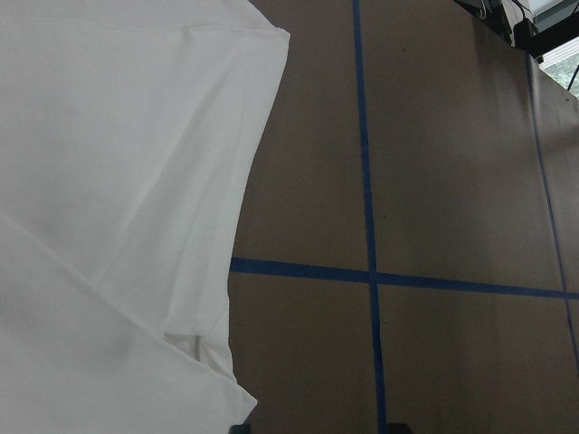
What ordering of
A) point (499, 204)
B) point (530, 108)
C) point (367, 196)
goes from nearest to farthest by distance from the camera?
point (367, 196)
point (499, 204)
point (530, 108)

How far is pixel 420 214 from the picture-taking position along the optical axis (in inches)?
16.74

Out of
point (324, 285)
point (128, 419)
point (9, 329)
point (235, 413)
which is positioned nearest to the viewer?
point (9, 329)

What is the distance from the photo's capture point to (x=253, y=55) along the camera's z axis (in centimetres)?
33.7

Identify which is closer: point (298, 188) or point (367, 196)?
point (298, 188)

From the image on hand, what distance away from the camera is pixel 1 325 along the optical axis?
0.196 m

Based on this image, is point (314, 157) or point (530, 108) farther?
point (530, 108)

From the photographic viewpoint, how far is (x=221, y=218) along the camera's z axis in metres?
0.279

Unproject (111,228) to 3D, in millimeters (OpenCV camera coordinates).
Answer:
(-99, 5, 235)

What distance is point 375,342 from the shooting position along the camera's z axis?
1.137ft

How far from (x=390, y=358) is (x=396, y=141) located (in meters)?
0.212

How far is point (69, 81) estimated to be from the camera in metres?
0.244

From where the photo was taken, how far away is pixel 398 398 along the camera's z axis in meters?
0.348

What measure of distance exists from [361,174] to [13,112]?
0.267m

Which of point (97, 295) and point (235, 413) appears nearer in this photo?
point (97, 295)

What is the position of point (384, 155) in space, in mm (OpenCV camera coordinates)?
(92, -62, 411)

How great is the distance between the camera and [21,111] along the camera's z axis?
224mm

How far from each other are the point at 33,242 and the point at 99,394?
84 mm

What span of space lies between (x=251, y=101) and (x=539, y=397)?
468mm

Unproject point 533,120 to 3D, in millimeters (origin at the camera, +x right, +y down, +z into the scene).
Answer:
(388, -158, 670)

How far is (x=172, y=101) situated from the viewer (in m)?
0.281
